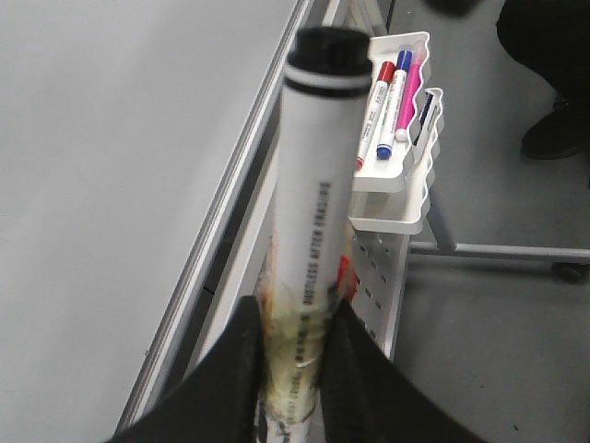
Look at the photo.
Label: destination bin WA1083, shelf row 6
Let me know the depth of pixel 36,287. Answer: 20.2 cm
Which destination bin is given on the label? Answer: The destination bin is WA1083.
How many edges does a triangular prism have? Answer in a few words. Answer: It has nine edges.
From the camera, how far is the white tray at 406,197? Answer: 52.6 cm
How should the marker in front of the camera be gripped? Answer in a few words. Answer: Gently but firmly around its barrel.
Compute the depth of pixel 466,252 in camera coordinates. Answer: 99.3 cm
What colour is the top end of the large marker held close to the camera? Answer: The top end of the marker is black.
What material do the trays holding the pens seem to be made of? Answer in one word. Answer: Plastic
